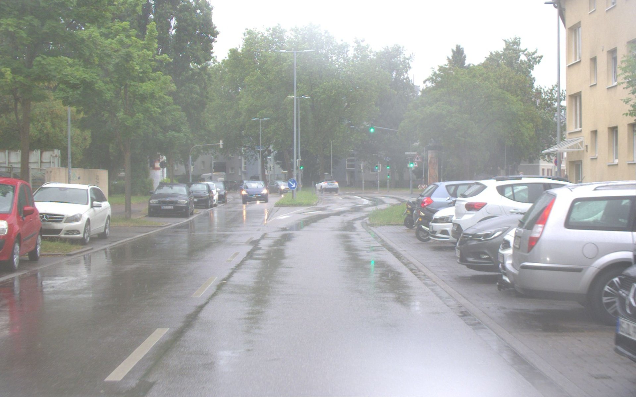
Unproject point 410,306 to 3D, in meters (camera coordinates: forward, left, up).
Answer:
(13.54, -1.13, -1.33)

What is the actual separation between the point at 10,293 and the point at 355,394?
472 inches

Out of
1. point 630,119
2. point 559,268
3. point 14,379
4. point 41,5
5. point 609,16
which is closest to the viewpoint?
point 14,379

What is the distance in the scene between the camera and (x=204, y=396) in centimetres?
788

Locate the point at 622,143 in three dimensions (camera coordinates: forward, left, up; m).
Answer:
(38.96, -10.54, 1.76)

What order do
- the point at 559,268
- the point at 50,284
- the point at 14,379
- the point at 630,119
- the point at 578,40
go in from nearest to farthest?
the point at 14,379 < the point at 559,268 < the point at 50,284 < the point at 630,119 < the point at 578,40

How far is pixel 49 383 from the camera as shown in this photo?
8.59 m

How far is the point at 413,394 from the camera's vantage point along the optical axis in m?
8.08

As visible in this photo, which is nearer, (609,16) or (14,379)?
(14,379)

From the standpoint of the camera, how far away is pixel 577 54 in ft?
148

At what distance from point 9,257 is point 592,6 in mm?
29410

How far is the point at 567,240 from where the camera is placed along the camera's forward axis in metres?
11.8

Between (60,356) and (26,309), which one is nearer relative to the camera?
(60,356)

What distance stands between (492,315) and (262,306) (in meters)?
2.74

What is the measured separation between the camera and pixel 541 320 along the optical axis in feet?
40.2

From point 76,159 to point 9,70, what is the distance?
3007 cm

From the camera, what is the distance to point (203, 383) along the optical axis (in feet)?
28.1

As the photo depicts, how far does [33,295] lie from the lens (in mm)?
19821

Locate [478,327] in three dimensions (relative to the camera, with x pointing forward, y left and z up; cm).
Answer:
(1180, -169, -137)

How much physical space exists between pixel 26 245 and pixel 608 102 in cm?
2629

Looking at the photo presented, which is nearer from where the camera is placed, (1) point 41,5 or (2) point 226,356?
(2) point 226,356

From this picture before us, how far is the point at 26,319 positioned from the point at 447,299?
8.03m

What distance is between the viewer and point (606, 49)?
40.6 meters
